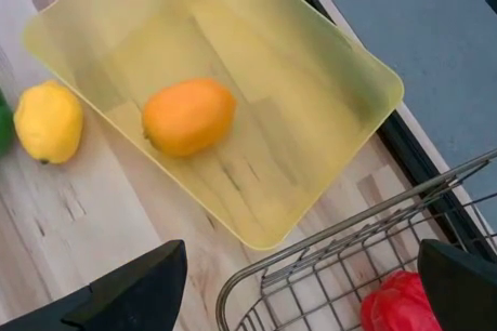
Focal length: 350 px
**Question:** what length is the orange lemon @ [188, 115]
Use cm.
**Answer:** 8.1cm

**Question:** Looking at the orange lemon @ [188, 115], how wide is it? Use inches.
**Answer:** 2.3in

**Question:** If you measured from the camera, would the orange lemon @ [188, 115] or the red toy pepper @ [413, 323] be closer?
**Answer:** the red toy pepper

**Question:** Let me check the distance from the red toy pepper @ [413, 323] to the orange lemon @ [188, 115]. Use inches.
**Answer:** 8.8in

